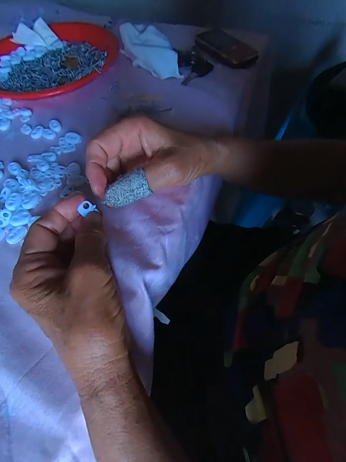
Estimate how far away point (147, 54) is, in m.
0.353
